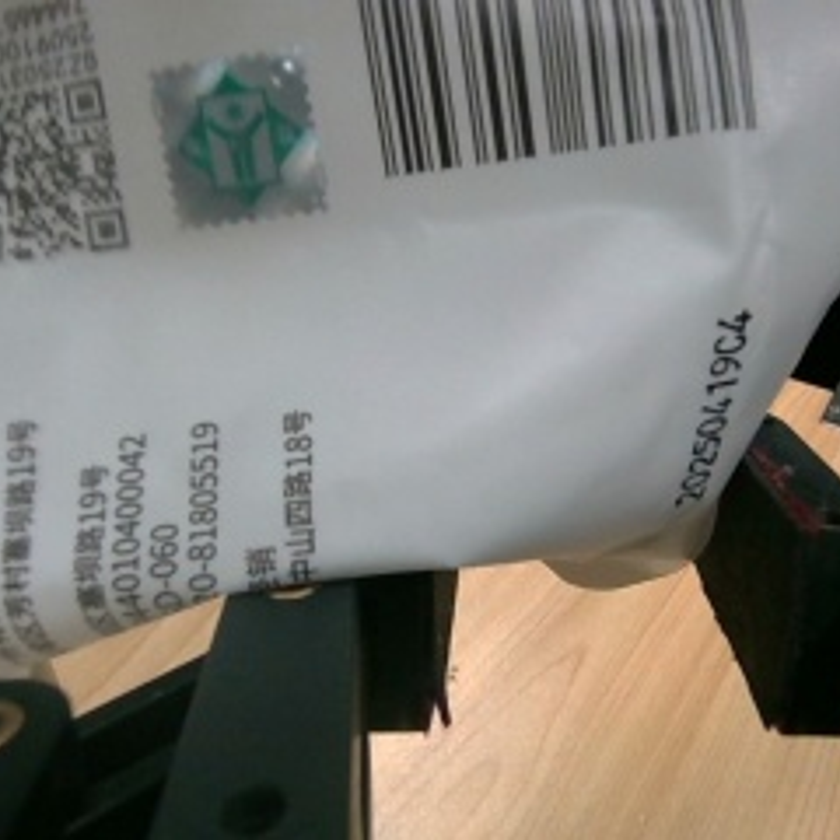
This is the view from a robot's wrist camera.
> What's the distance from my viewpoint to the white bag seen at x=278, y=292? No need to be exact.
0.07 meters
